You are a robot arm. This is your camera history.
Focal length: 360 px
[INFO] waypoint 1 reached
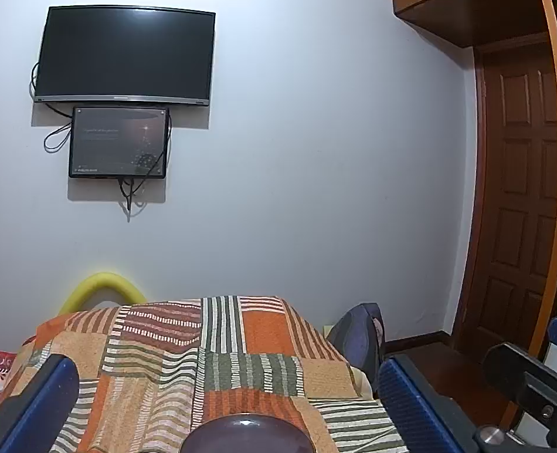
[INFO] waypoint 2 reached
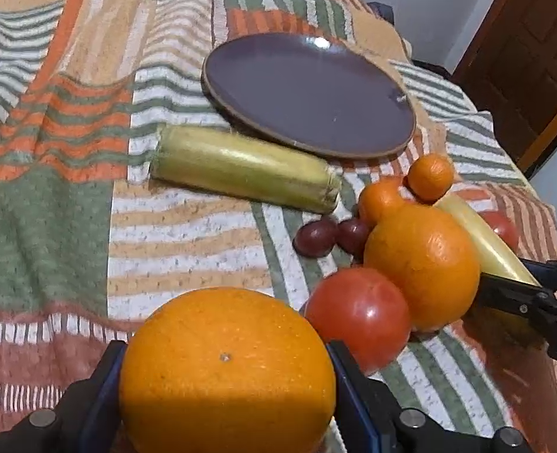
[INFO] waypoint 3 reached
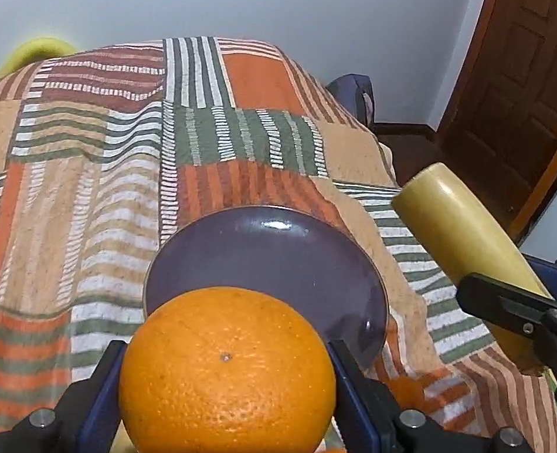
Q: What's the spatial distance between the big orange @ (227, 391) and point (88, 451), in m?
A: 0.04 metres.
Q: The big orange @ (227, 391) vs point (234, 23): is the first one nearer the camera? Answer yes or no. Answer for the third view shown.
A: Yes.
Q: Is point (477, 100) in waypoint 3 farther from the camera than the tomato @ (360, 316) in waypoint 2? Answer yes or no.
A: Yes.
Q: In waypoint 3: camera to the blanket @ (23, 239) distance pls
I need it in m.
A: 0.26 metres.
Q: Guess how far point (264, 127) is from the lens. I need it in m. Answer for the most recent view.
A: 0.46 metres.
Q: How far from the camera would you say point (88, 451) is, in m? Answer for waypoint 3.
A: 0.06 metres.
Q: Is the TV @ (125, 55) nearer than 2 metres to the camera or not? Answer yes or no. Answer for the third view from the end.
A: Yes.
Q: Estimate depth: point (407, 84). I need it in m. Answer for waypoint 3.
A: 1.84 metres.
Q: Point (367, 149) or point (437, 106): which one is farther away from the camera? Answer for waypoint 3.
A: Point (437, 106).
